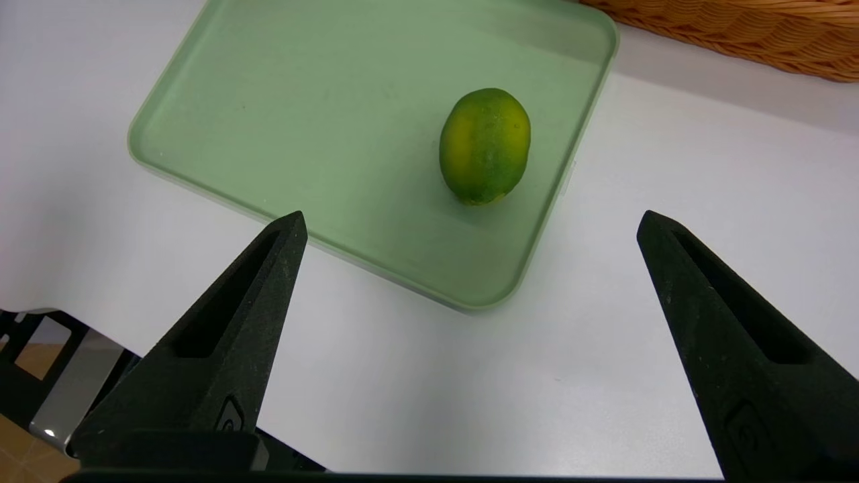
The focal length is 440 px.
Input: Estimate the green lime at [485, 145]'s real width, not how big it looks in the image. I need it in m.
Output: roughly 0.061 meters
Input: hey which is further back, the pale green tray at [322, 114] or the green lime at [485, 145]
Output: The pale green tray is further away.
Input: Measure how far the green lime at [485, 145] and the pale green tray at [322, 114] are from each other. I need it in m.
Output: 0.172 meters or so.
